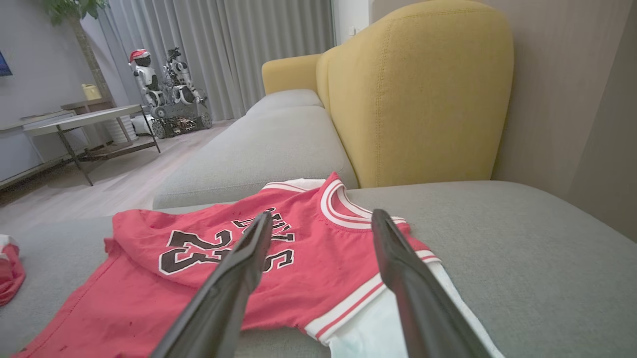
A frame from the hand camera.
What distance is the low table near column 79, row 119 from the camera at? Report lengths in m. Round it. 1.8
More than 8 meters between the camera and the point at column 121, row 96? no
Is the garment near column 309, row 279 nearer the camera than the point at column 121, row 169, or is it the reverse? garment near column 309, row 279
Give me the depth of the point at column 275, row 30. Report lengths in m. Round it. 3.2
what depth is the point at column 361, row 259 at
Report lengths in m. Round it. 0.3
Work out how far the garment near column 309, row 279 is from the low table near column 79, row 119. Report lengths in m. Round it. 2.4
